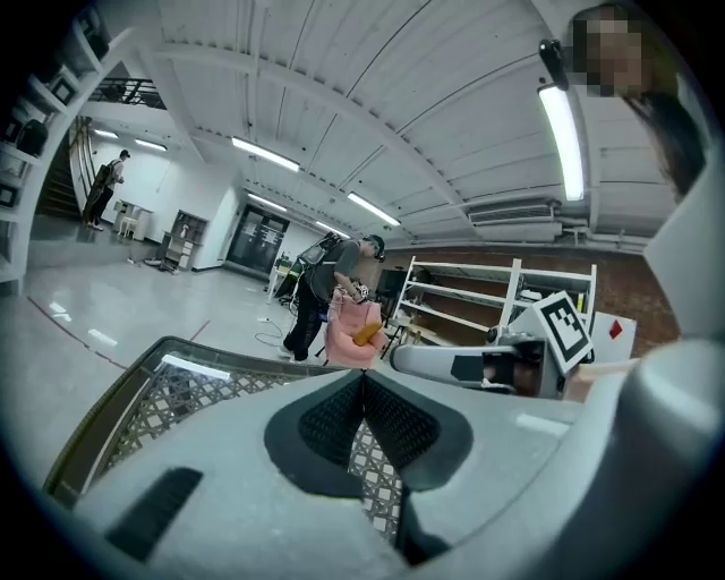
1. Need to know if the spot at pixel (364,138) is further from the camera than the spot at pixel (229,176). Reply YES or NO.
NO
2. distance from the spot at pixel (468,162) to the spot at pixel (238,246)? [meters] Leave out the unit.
6.38
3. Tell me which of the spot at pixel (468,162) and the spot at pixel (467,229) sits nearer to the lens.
spot at pixel (468,162)
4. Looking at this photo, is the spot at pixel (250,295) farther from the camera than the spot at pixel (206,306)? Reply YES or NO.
YES
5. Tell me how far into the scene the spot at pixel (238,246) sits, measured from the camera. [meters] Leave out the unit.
4.89
